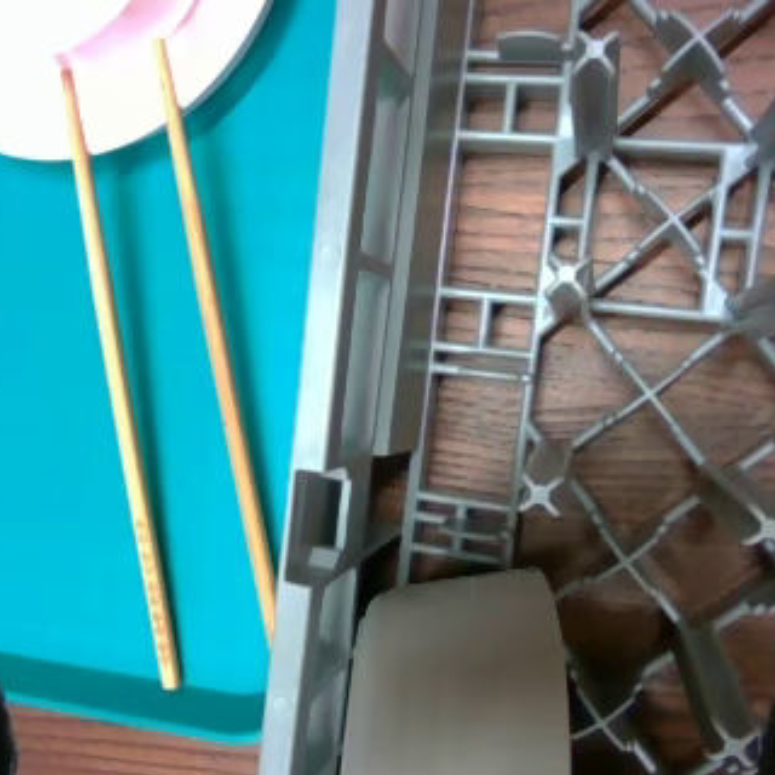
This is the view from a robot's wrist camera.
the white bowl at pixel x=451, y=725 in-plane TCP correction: 0.6 inches right, then 2.2 inches down.
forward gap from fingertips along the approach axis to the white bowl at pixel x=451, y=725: 2.2 inches.
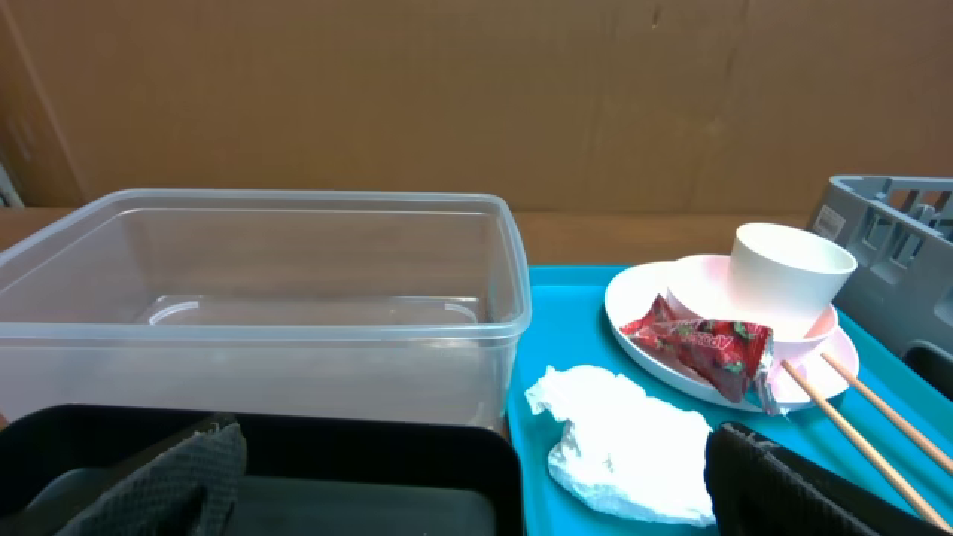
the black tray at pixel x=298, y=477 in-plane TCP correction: 4.0 inches left, then 6.0 inches down.
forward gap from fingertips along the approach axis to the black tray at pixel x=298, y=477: 4.8 inches.
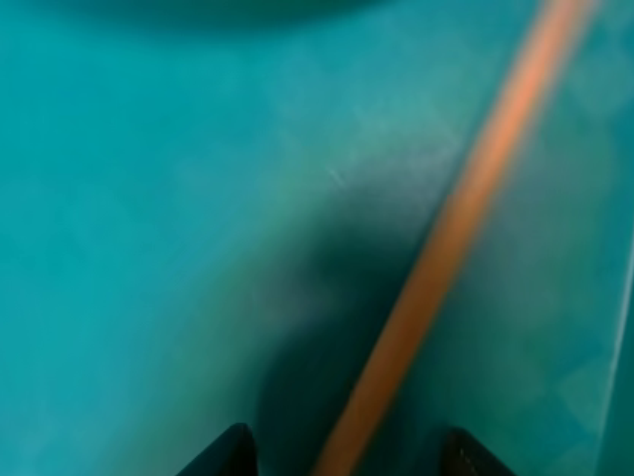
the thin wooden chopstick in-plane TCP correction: 0.7 inches right, then 1.3 inches up.
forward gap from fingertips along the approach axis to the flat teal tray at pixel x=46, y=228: 1.1 inches.
